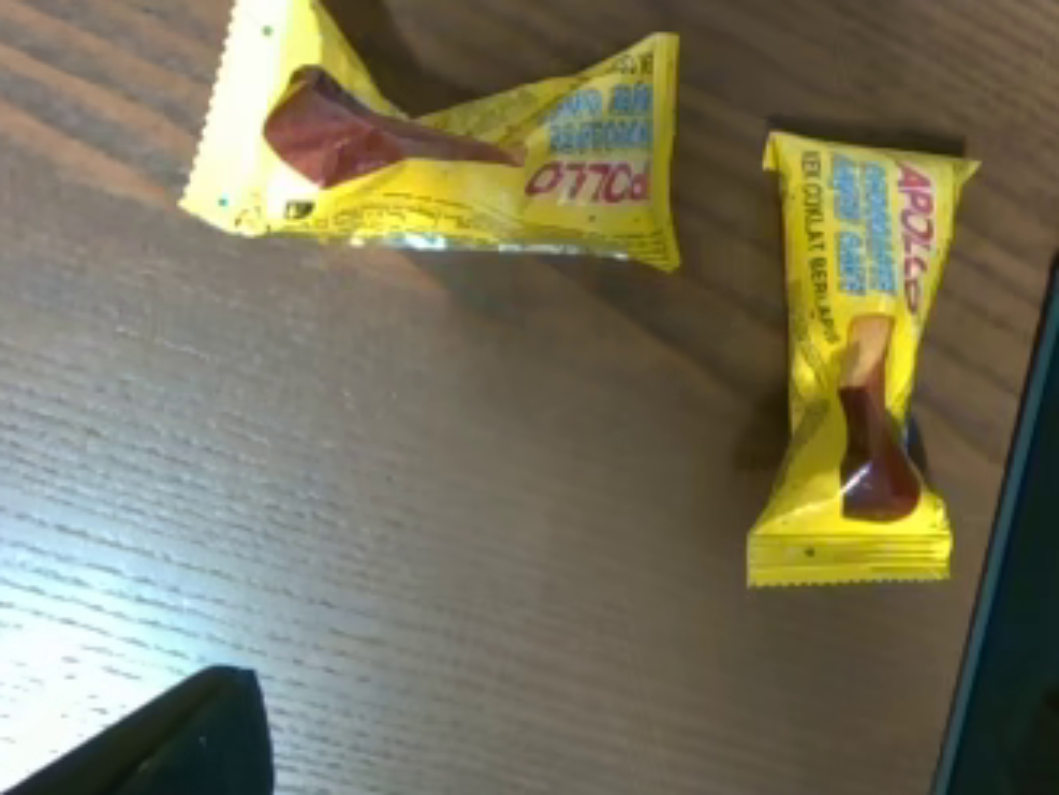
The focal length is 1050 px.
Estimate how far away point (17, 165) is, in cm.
21.8
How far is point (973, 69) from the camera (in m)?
0.277
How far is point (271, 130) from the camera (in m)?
0.199
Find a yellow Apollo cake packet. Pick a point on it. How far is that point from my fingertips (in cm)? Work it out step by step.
Where the fingertips would meet: at (624, 726), depth: about 9.5 cm
Yellow Apollo cake packet: at (523, 172), depth: about 21.0 cm
Forward = object depth - fingertip depth = 21.0 - 9.5 = 11.5 cm
Right of the fingertips: about -2.1 cm
Down from the fingertips: about -7.1 cm
Straight-line distance = sqrt(forward^2 + right^2 + down^2) = sqrt(11.5^2 + (-2.1)^2 + (-7.1)^2) = 13.7 cm
